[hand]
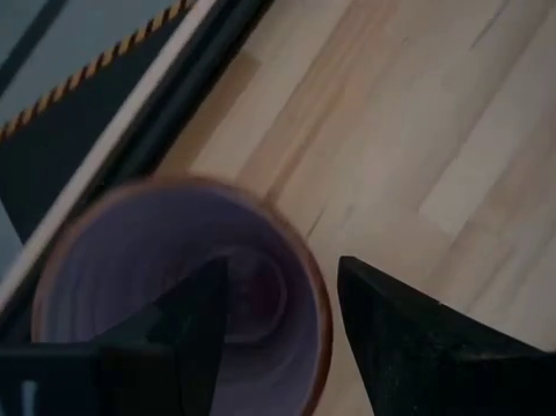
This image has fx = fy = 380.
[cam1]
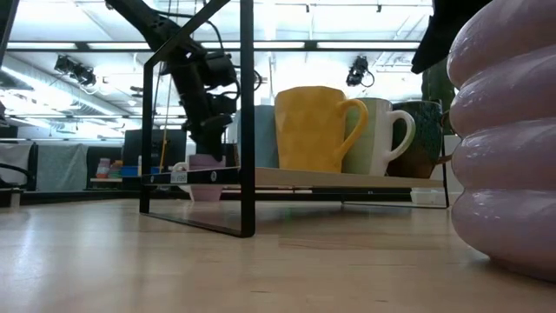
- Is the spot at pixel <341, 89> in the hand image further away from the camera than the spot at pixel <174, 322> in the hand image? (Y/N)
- Y
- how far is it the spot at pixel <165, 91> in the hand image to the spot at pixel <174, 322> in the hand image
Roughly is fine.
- approximately 6in
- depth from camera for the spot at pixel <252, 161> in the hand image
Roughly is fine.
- approximately 8in
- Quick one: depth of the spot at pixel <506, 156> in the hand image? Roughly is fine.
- approximately 7in
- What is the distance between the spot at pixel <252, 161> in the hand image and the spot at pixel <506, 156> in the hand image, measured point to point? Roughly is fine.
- approximately 5in
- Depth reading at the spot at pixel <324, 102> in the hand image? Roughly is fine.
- approximately 8in
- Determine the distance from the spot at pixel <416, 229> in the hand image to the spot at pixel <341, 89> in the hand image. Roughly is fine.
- approximately 3in
